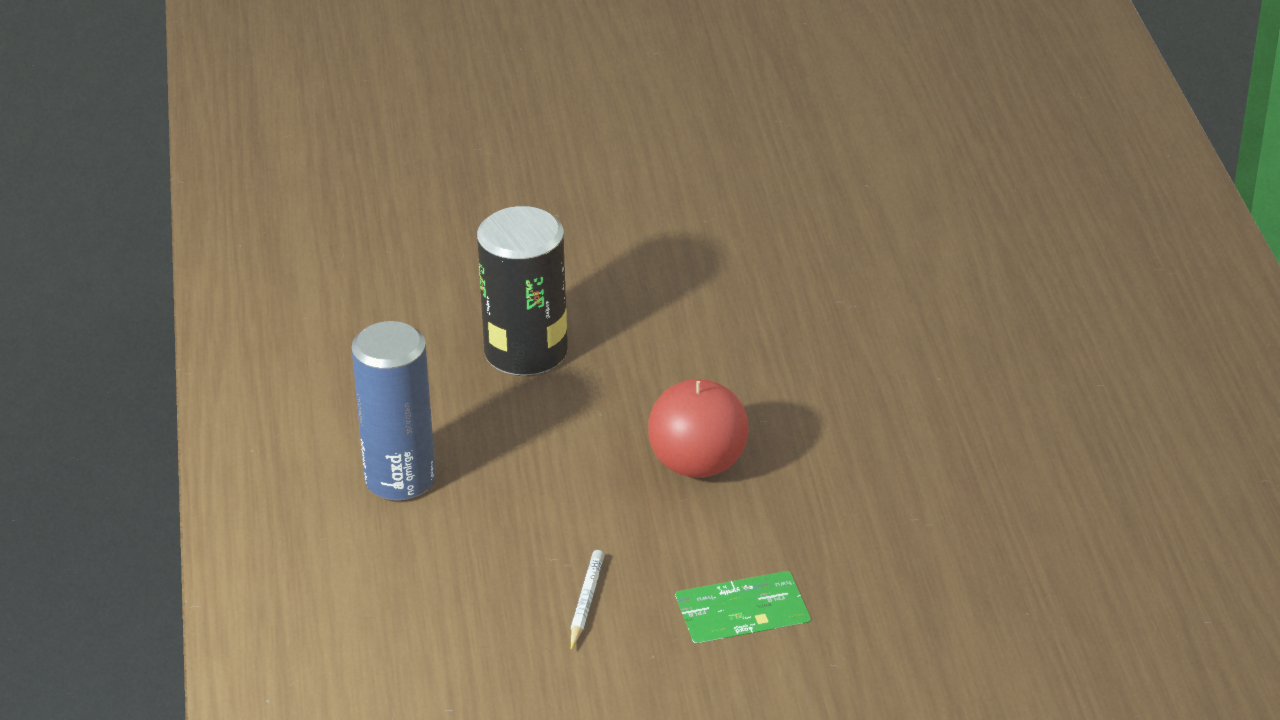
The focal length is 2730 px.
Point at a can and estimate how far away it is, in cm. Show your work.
Pixel: (394, 410)
Opposite edges: (358, 414), (430, 408)
Apparent size = sqrt((430 - 358)^2 + (414 - 408)^2) = 72 px
Actual size ≈ 5.2 cm
Depth = focal length * actual size / apparent size = 2730 * 5.2 / 72 = 197.2 cm
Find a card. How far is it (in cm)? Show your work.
Pixel: (742, 607)
Opposite edges: (684, 617), (800, 596)
Apparent size = sqrt((800 - 684)^2 + (617 - 596)^2) = 118 px
Actual size ≈ 8.5 cm
Depth = focal length * actual size / apparent size = 2730 * 8.5 / 118 = 196.7 cm
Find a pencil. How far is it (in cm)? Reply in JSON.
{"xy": [586, 595], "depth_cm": 193.7}
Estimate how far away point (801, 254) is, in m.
2.266
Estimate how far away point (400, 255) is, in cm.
227.1
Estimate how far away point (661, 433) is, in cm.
201.3
